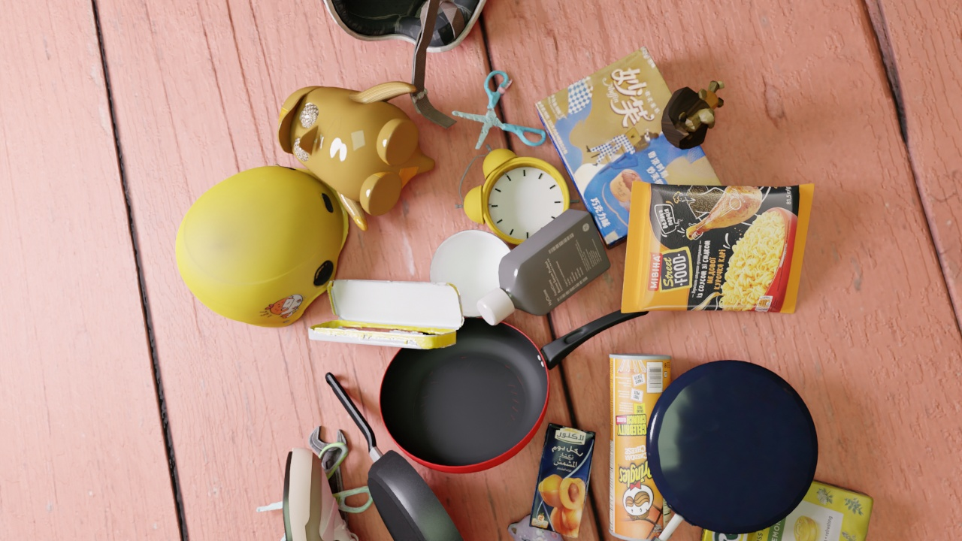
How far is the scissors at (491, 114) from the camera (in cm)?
91.5
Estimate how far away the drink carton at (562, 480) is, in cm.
85.7
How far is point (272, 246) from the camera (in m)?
0.849
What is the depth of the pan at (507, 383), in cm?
85.7
